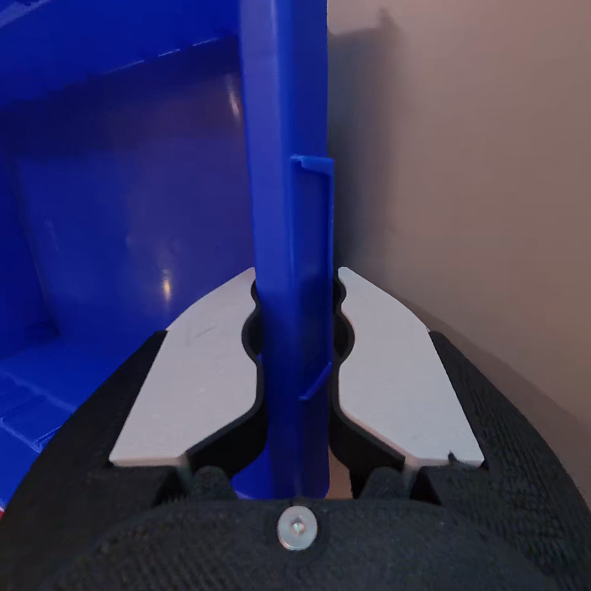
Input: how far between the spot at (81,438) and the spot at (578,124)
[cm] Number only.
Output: 14.9
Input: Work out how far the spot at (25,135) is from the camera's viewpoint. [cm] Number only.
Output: 23.5
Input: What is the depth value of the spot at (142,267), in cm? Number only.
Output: 21.2
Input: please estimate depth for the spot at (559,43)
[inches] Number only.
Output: 3.7
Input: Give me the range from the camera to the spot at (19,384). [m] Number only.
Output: 0.232
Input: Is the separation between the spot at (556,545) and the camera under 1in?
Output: nope
